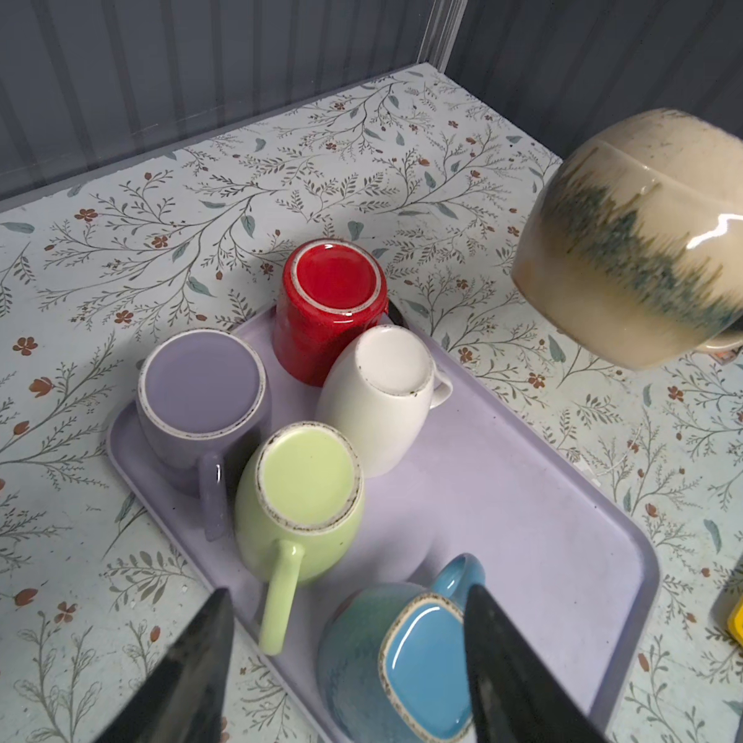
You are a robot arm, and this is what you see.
Input: Would the lavender tray seen at x=485, y=493 be cut away before the middle if you cropped the photo bit by bit from its right side?
Output: yes
Input: Does the left side of the frame lie nearer to the lavender tray seen at x=485, y=493 than the right side does?
Output: no
